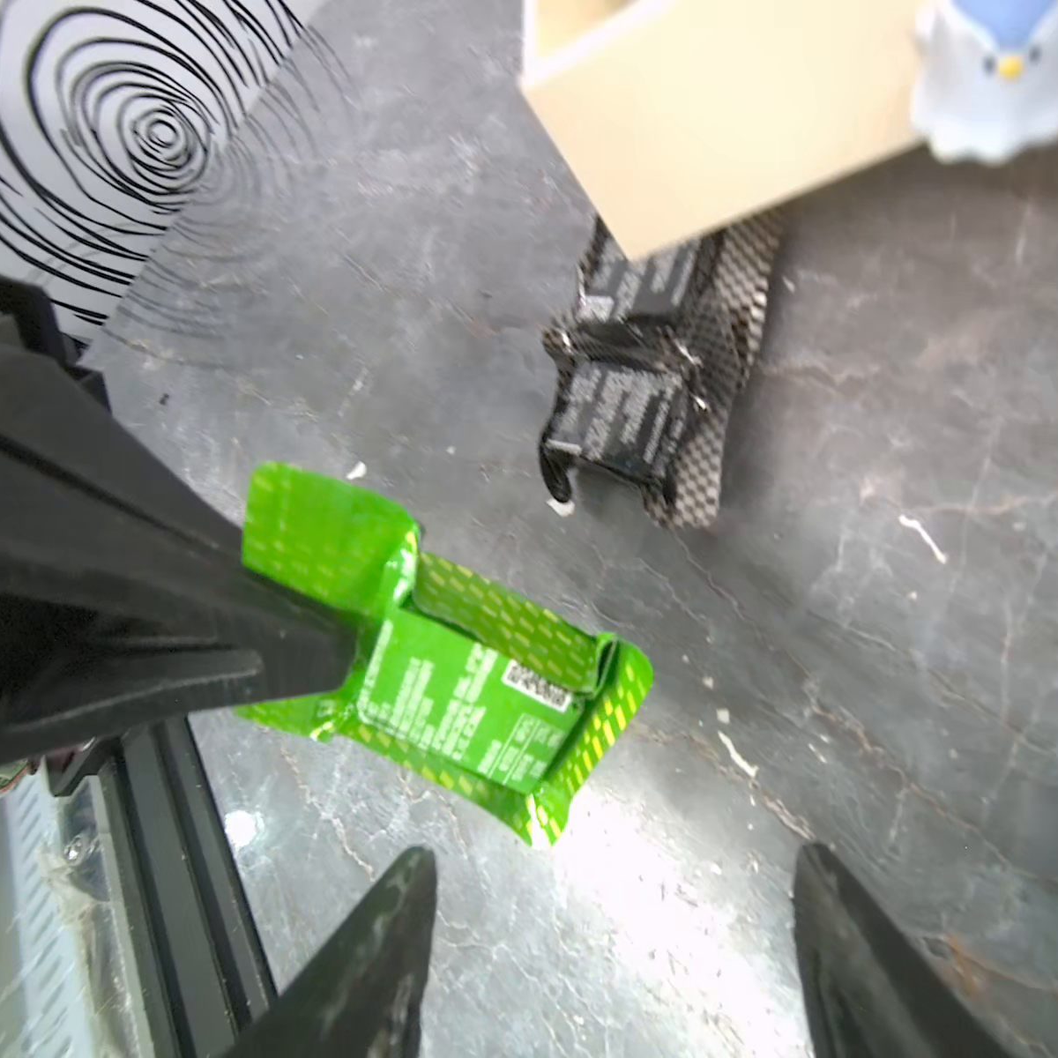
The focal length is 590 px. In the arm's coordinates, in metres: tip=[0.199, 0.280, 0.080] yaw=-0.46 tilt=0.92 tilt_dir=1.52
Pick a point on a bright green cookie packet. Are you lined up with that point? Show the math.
Bright green cookie packet: at (483, 692)
Spot straight below the gripper: (746, 825)
Error right in the picture ≈ -0.031 m
Error up in the picture ≈ 0.026 m
Picture right, in the arm's axes = (cos(yaw), sin(yaw)) = (cos(-0.46), sin(-0.46)) = (0.896, -0.444)
Picture up, in the arm's axes = (-sin(yaw), cos(yaw)) = (0.444, 0.896)
Move = error right × picture right + error up × picture up = -0.031 × (0.896, -0.444) + 0.026 × (0.444, 0.896) = (-0.016, 0.037) m
New position = tip + move = (0.199, 0.280) + (-0.016, 0.037) = (0.183, 0.317) m
Distance to move = √((-0.016)² + 0.037²) = 0.040 m
Lined up (within 0.02 m)? 0.040 ≥ 0.02, so no
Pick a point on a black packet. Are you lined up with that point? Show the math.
Black packet: at (653, 343)
Spot straight below the gripper: (746, 825)
Error right in the picture ≈ -0.017 m
Error up in the picture ≈ 0.136 m
Picture right, in the arm's axes = (cos(yaw), sin(yaw)) = (cos(-0.46), sin(-0.46)) = (0.896, -0.444)
Picture up, in the arm's axes = (-sin(yaw), cos(yaw)) = (0.444, 0.896)
Move = error right × picture right + error up × picture up = -0.017 × (0.896, -0.444) + 0.136 × (0.444, 0.896) = (0.045, 0.129) m
New position = tip + move = (0.199, 0.280) + (0.045, 0.129) = (0.244, 0.409) m
Distance to move = √(0.045² + 0.129²) = 0.137 m
Lined up (within 0.02 m)? 0.137 ≥ 0.02, so no
